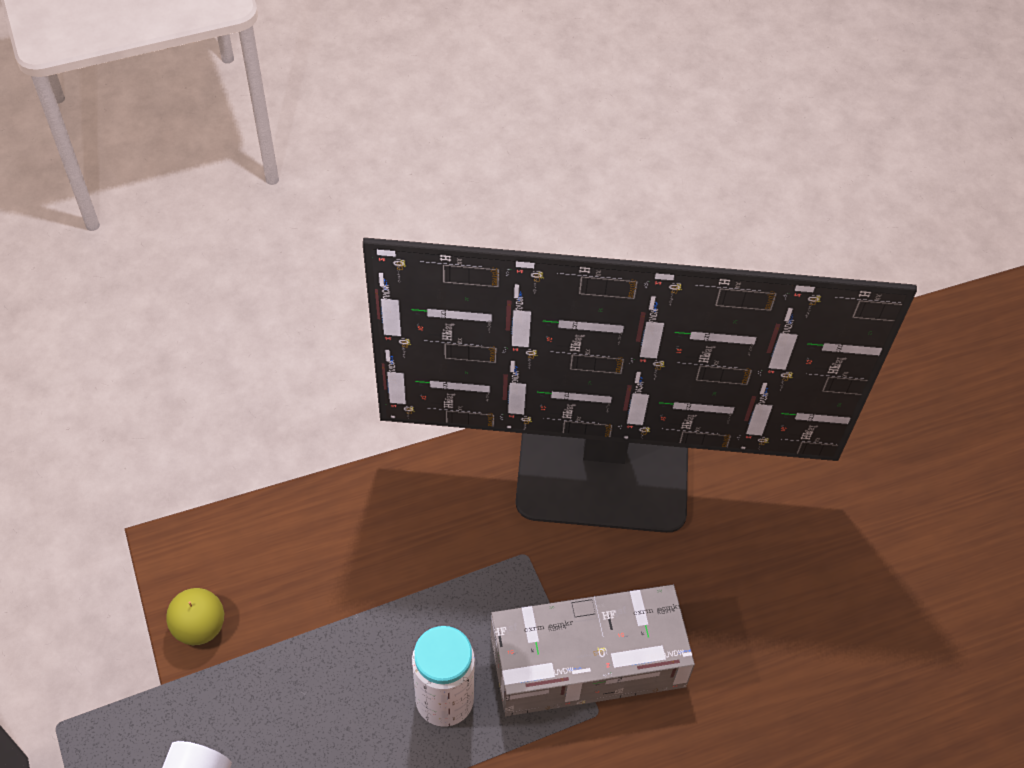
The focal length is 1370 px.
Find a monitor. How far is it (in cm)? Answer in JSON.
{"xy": [622, 366], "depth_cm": 157.6}
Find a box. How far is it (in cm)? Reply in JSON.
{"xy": [590, 650], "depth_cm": 157.3}
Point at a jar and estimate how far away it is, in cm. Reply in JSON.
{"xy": [443, 676], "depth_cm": 147.3}
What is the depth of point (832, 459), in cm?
171.0
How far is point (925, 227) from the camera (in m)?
2.877
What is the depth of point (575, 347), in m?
1.552
